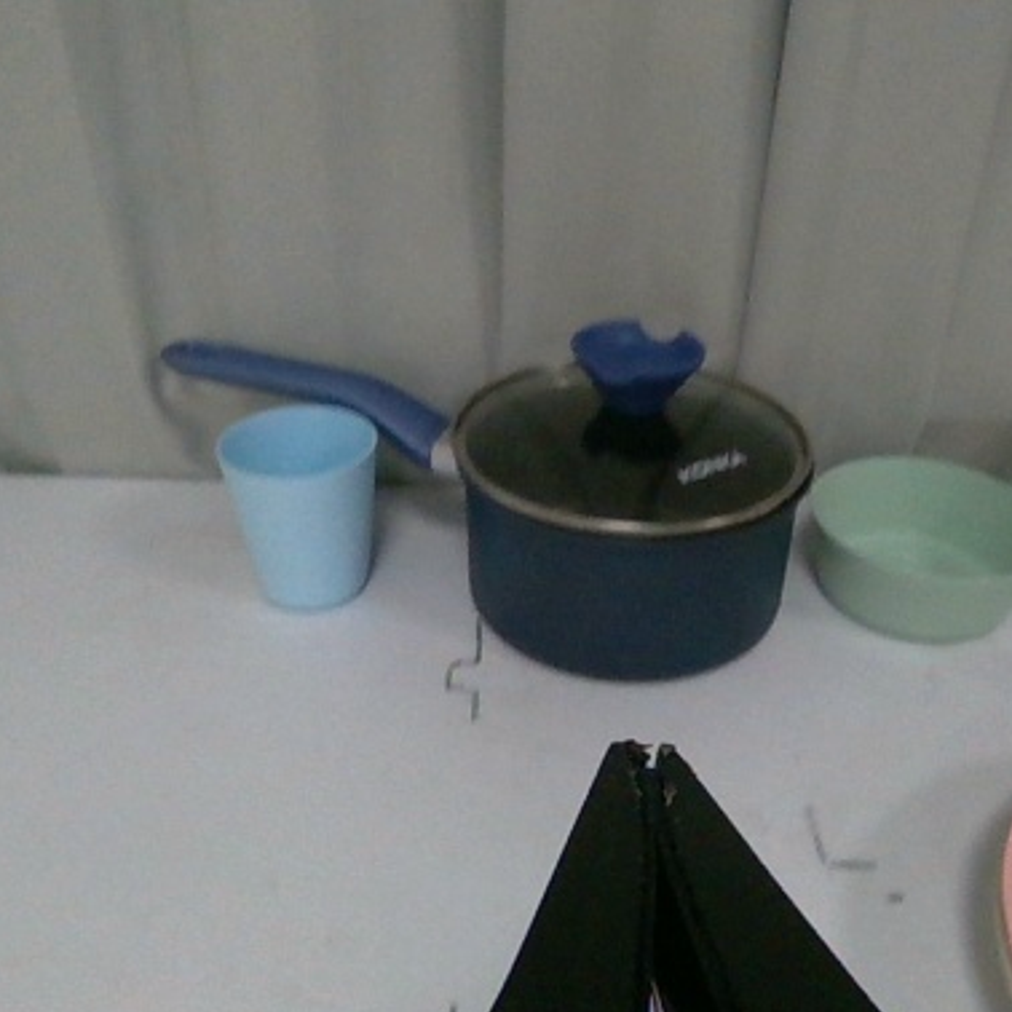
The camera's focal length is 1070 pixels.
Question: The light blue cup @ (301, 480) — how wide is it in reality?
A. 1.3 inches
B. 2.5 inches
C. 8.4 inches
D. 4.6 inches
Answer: B.

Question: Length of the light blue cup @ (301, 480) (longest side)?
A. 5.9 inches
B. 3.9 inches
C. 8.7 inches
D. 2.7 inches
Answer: B.

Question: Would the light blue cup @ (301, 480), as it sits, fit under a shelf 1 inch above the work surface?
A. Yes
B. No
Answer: B.

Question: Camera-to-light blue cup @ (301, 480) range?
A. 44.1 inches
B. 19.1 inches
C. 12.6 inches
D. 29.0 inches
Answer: B.

